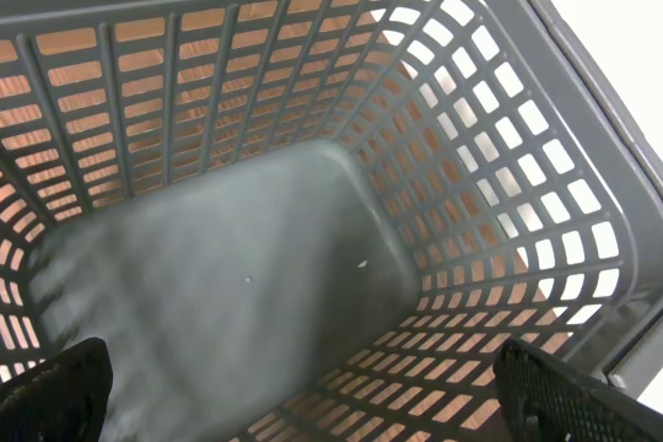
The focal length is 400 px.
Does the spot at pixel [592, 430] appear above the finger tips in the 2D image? no
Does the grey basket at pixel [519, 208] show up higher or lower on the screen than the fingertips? higher
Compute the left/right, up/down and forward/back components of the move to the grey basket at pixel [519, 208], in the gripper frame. right 7.5 in; down 2.6 in; forward 9.5 in
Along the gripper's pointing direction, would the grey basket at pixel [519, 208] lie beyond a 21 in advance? no
